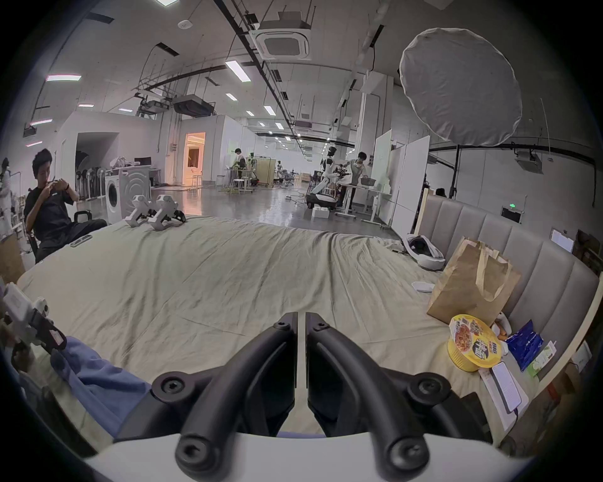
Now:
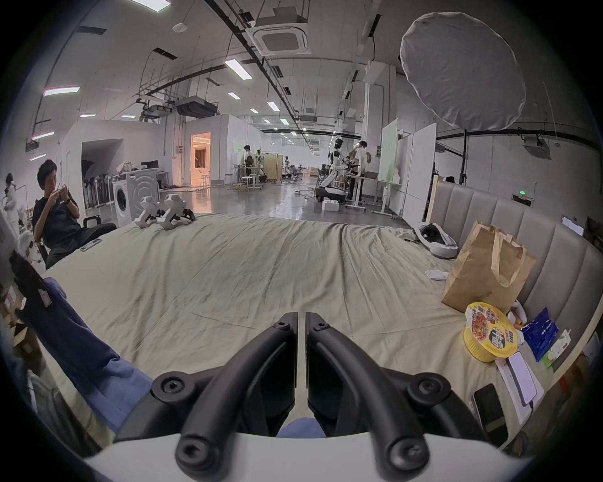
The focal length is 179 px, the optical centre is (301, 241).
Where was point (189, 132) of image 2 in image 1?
[184, 131]
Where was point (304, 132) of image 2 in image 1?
[298, 137]
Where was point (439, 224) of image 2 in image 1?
[427, 236]
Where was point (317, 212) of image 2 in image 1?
[306, 218]
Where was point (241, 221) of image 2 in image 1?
[232, 226]
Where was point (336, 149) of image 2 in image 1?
[329, 156]
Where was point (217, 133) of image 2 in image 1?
[212, 134]
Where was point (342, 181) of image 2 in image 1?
[333, 188]
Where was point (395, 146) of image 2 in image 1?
[388, 156]
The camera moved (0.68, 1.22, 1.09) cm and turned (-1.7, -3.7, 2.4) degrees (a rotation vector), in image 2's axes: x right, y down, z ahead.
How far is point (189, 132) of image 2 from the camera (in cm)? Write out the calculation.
In image 1: (184, 131)
Lens distortion: too large to triangulate
Depth ≈ 563.4 cm
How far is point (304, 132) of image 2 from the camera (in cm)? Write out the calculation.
In image 1: (298, 137)
Lens distortion: too large to triangulate
Depth ≈ 626.4 cm
